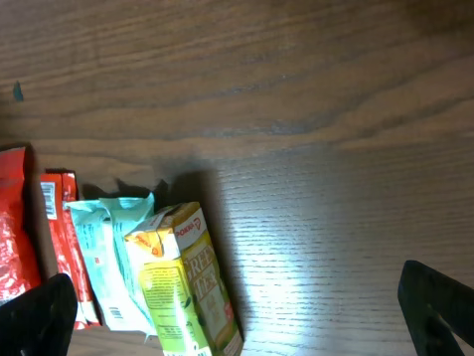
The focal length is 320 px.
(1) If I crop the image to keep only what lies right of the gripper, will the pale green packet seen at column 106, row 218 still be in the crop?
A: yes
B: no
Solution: B
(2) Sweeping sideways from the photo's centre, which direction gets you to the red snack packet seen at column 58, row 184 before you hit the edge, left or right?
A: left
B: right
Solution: A
